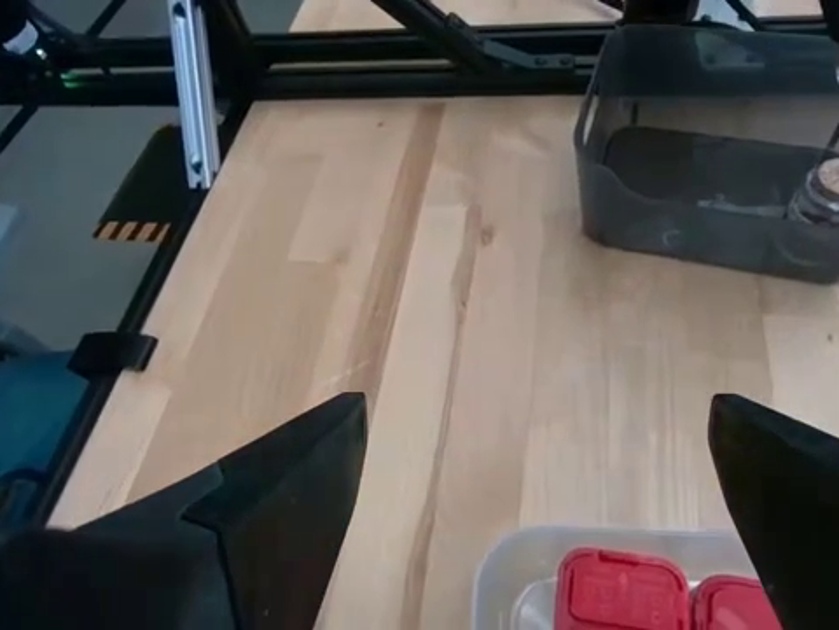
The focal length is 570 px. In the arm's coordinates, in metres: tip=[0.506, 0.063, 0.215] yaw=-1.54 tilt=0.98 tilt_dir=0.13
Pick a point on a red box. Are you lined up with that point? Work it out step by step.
Red box: pixel (619, 588)
Spot straight below the gripper: (562, 559)
Gap right in the image: about 0.020 m
Gap up in the image: about -0.012 m
Image right, in the arm's axes = (cos(yaw), sin(yaw)) = (cos(-1.54), sin(-1.54)) = (0.031, -1.000)
Image up, in the arm's axes = (-sin(yaw), cos(yaw)) = (1.000, 0.031)
Move = gap right * image right + gap up * image up = 0.020 * (0.031, -1.000) + (-0.012) * (1.000, 0.031) = (-0.011, -0.020) m
New position = tip + move = (0.506, 0.063) + (-0.011, -0.020) = (0.495, 0.043) m
Distance to move = sqrt((-0.011)^2 + (-0.020)^2) = 0.023 m
Lined up (within 0.02 m)? 0.023 >= 0.02, so no
